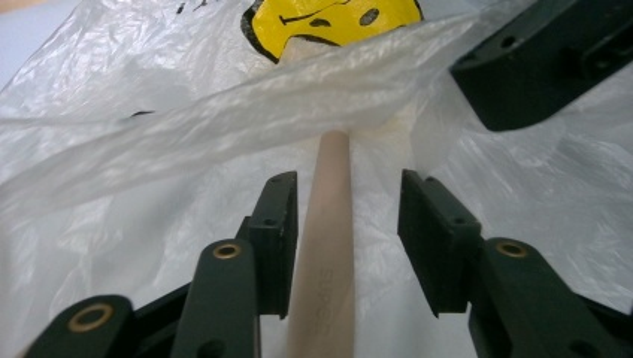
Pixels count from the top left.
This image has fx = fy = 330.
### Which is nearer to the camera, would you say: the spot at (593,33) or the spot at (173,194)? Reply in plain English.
the spot at (593,33)

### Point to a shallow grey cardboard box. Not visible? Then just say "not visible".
not visible

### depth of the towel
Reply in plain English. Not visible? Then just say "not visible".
not visible

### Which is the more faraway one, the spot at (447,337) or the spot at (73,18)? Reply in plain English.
It would be the spot at (73,18).

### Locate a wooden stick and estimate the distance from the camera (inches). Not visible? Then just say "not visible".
(329,246), 4.6 in

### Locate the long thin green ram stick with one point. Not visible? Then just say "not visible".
not visible

